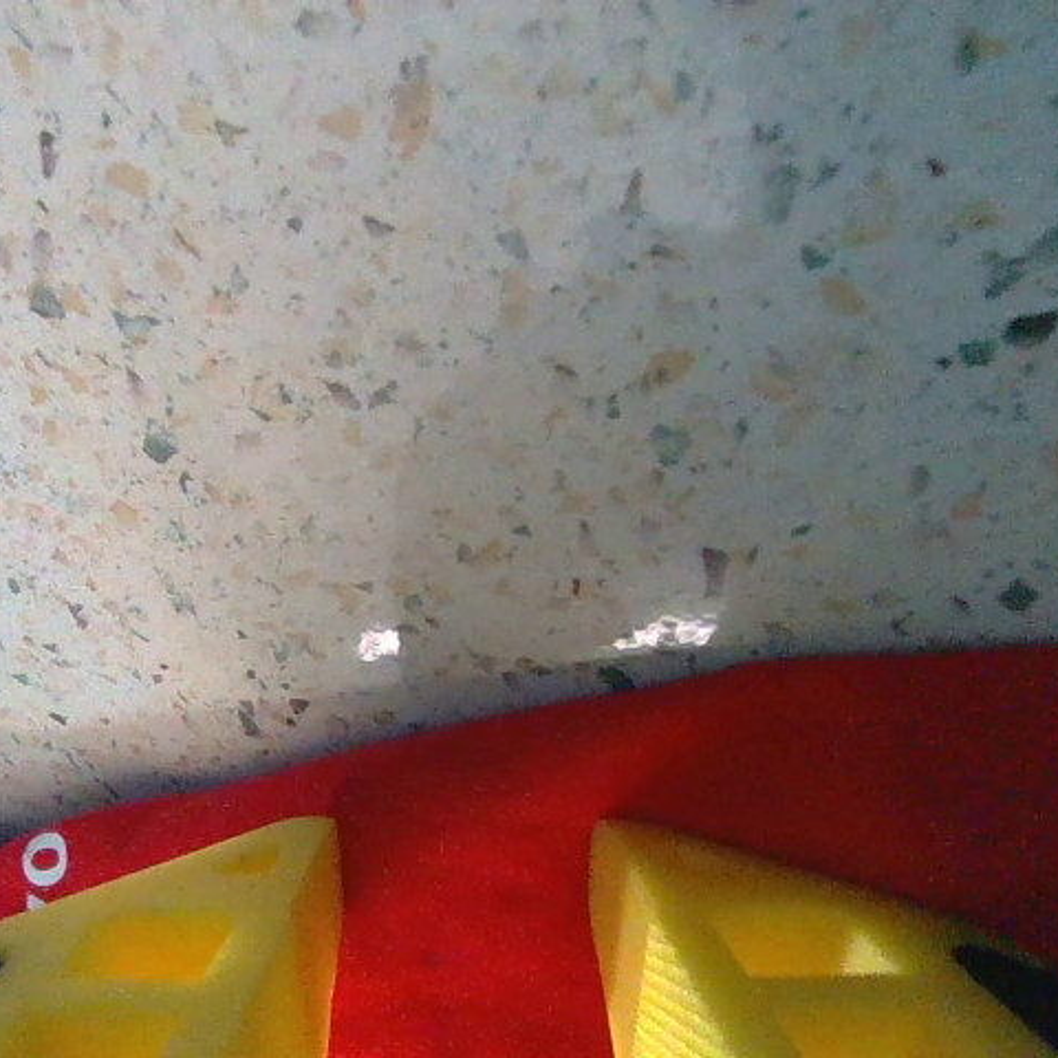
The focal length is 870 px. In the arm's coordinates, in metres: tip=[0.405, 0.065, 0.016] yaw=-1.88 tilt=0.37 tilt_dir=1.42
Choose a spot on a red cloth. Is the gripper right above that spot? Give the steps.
Red cloth: pixel (977, 787)
Where the gripper would land: (468, 858)
Gap right in the picture ≈ 0.042 m
Gap up in the picture ≈ 0.025 m
Picture right, in the arm's axes = (cos(yaw), sin(yaw)) = (cos(-1.88), sin(-1.88)) = (-0.304, -0.953)
Picture up, in the arm's axes = (-sin(yaw), cos(yaw)) = (0.953, -0.304)
Move = gap right · picture right + gap up · picture up = 0.042 · (-0.304, -0.953) + 0.025 · (0.953, -0.304) = (0.011, -0.048) m
Goal = tip + move = (0.405, 0.065) + (0.011, -0.048) = (0.416, 0.017) m
Length of the move = √(0.011² + (-0.048)²) = 0.049 m
Lined up (within 0.02 m)? 0.049 ≥ 0.02, so no
